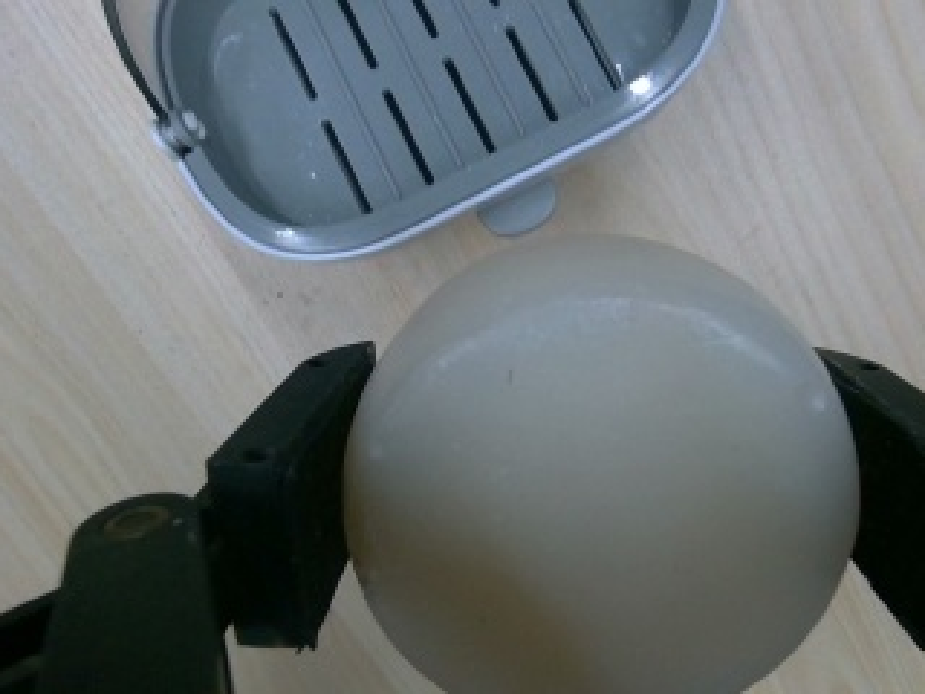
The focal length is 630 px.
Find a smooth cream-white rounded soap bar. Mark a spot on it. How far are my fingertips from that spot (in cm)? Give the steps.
Where the fingertips would meet: pixel (580, 383), depth ≈ 11.2 cm
Smooth cream-white rounded soap bar: pixel (602, 484), depth ≈ 7.2 cm
Forward = object depth - fingertip depth = 7.2 - 11.2 = -4.0 cm
Right of the fingertips ≈ -0.1 cm
Down from the fingertips ≈ 0.9 cm
Distance = √(forward² + right² + down²) = √((-4.0)² + (-0.1)² + 0.9²) = 4.1 cm
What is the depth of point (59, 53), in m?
0.175
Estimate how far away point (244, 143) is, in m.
0.168
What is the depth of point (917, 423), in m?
0.074
